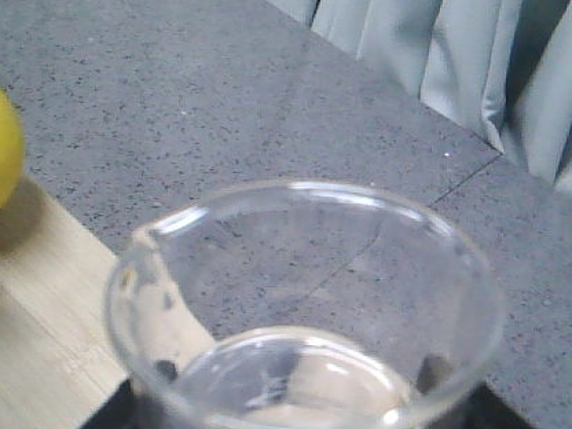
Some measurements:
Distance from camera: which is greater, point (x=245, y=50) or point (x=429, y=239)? The farther one is point (x=245, y=50).
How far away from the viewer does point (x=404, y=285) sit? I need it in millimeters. It's about 171 millimeters away.
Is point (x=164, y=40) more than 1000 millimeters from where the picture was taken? no
